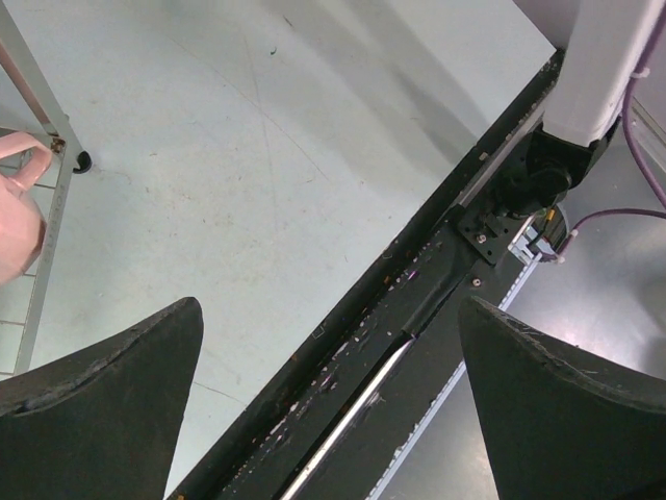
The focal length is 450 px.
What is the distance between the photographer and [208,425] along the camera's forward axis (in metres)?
0.42

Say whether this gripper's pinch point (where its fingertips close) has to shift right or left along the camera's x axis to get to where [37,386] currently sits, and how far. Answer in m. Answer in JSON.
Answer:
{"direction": "left", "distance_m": 0.049}

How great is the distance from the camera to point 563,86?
40.1 cm

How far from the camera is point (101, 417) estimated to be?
3.34 inches

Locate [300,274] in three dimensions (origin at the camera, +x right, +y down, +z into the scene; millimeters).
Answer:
(-35, 26, 476)

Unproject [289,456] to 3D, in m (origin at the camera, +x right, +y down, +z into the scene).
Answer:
(-0.042, 0.202, 0.434)

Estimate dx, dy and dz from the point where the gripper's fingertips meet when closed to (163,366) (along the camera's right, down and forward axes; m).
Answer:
(-0.042, 0.012, -0.033)

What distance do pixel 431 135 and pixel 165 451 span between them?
520mm

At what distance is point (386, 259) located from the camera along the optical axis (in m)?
0.52

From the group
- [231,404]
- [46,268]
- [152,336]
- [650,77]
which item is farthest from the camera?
[650,77]

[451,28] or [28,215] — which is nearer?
[28,215]

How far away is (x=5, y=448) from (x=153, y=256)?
0.40m

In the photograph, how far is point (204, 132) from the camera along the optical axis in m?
0.47

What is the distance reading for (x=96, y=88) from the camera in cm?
44.8

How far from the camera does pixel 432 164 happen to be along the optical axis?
55.9 centimetres

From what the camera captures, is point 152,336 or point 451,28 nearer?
point 152,336

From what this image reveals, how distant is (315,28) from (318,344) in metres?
0.38

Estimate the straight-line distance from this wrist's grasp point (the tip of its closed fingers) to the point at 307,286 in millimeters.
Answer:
329

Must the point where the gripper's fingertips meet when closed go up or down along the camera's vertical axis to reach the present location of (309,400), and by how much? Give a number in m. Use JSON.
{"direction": "down", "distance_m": 0.133}

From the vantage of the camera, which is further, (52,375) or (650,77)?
(650,77)

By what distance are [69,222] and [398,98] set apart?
39.6 cm

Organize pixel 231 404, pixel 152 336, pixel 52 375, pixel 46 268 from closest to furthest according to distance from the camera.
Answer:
pixel 52 375 → pixel 152 336 → pixel 46 268 → pixel 231 404

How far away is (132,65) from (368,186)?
28.4 cm

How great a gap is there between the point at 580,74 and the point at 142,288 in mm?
439

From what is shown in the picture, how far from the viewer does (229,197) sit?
0.47m

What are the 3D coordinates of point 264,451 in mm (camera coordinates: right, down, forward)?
(-66, 194, 428)

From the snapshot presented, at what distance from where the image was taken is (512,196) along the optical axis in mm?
539
